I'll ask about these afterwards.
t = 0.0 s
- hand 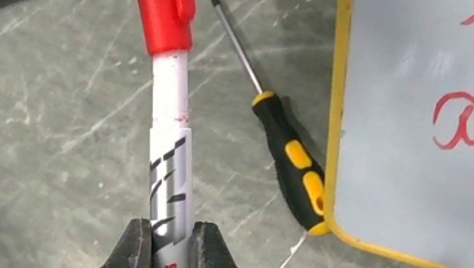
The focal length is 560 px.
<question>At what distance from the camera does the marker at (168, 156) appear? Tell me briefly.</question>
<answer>Close to 130 millimetres.</answer>
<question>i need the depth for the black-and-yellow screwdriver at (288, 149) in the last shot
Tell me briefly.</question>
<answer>About 371 millimetres from the camera.</answer>
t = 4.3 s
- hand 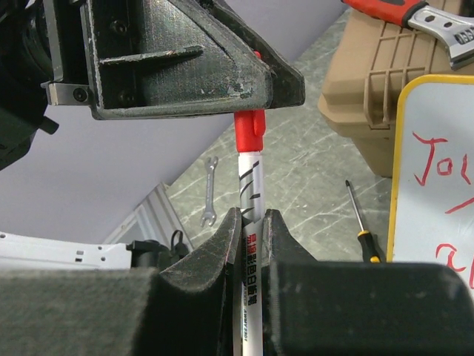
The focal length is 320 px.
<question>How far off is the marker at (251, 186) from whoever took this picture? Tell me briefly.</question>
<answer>Roughly 131 millimetres from the viewpoint.</answer>
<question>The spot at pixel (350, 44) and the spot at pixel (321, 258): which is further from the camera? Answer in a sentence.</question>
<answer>The spot at pixel (321, 258) is the more distant one.</answer>
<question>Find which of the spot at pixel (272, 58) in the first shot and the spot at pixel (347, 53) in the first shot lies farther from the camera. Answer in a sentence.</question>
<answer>The spot at pixel (272, 58) in the first shot sits farther back.</answer>
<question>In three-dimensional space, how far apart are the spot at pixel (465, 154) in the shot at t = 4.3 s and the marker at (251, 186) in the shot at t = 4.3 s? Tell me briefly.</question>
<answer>Somewhere around 208 millimetres.</answer>
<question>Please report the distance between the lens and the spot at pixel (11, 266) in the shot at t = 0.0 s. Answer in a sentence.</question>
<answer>The camera is 437 millimetres from the spot at pixel (11, 266) in the shot at t = 0.0 s.</answer>
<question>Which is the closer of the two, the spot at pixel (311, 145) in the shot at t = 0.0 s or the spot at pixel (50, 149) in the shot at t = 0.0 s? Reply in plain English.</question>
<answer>The spot at pixel (311, 145) in the shot at t = 0.0 s.</answer>
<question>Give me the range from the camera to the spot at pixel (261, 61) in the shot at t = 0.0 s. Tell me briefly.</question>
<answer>418 millimetres, roughly.</answer>
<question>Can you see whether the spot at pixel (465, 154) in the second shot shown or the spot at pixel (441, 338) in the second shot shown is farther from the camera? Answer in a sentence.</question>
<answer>The spot at pixel (465, 154) in the second shot shown is deeper.</answer>
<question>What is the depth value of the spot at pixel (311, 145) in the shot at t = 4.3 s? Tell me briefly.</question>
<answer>Around 591 millimetres.</answer>
